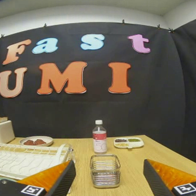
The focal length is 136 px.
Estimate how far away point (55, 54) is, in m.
0.858
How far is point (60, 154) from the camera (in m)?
0.312
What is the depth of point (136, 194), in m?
0.292
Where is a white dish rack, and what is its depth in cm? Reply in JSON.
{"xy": [14, 159], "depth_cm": 44.9}
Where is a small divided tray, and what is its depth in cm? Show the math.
Position in the image: (128, 142)
Endpoints: (113, 142), (143, 142)
Span in pixels = 143 − 113 = 30 px
Real span ≈ 16.4 cm
Distance from the camera = focal length × real span / span in pixels = 136 × 16.4 / 30 = 74.3 cm
